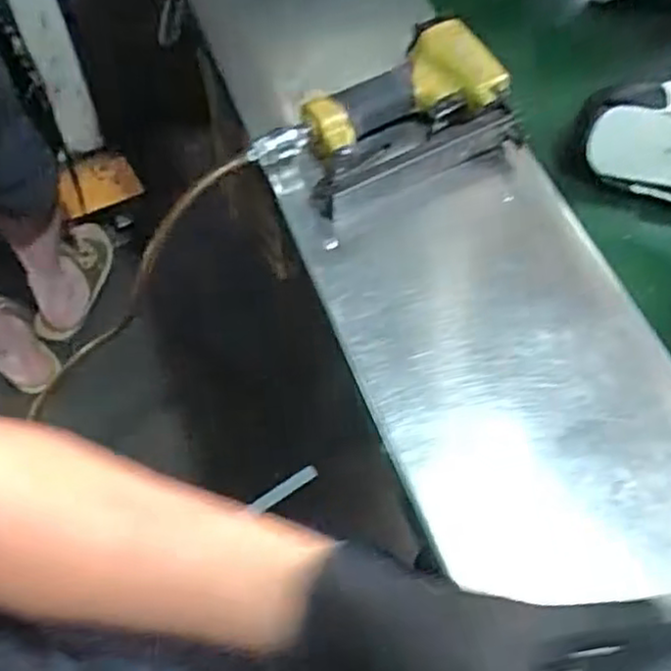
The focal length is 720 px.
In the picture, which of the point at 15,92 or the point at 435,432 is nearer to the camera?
the point at 435,432

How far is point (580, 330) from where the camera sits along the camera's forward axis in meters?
0.53

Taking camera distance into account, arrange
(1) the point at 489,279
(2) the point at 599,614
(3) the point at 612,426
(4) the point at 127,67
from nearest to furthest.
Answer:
(2) the point at 599,614
(3) the point at 612,426
(1) the point at 489,279
(4) the point at 127,67

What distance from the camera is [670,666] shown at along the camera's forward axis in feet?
0.84

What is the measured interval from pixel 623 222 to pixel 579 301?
167mm

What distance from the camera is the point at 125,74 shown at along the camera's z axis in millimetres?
1524

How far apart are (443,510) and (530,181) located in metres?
0.32

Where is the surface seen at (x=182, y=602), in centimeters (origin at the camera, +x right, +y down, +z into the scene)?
(-6.6, 11.8, 30.6)

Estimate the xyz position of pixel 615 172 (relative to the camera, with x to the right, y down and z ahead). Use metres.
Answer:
(0.252, -0.141, 0.647)

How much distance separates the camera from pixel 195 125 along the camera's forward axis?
161.2 centimetres

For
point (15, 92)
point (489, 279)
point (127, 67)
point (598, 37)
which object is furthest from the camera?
point (127, 67)

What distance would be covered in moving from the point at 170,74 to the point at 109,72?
0.435 feet

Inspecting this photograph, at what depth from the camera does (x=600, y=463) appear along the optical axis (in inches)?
18.28

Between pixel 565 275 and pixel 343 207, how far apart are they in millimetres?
185

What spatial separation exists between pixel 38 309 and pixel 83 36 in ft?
1.72

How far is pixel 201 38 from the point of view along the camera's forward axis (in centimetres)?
138.7

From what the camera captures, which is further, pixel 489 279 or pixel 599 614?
pixel 489 279

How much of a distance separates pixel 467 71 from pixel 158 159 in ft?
3.95

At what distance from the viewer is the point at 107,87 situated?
5.118ft

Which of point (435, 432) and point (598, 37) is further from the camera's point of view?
point (598, 37)

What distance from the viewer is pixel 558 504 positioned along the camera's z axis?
0.45m

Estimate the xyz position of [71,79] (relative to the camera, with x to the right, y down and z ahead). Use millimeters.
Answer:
(-491, -468, 1464)

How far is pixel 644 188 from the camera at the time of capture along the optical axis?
649mm
